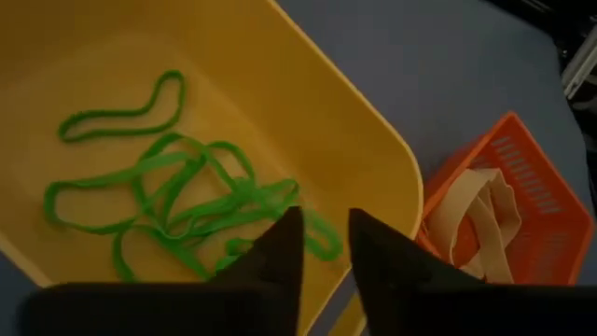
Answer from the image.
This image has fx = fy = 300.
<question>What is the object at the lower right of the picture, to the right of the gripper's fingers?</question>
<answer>It is an orange plastic basket with slotted sides.</answer>
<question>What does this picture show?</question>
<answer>A dark gripper is in front of a yellow container holding green bands, with a smaller orange basket holding a beige strip beside it on a dark grey surface.</answer>
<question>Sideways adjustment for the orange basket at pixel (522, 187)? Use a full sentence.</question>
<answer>To be in line with the orange basket at pixel (522, 187), the fingertips should slide 17.8 cm right.</answer>
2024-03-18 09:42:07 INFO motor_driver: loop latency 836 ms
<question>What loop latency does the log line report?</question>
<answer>The log line reports a loop latency of 836 ms.</answer>
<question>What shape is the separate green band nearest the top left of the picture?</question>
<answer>It is a closed, elongated loop with a bend in it.</answer>
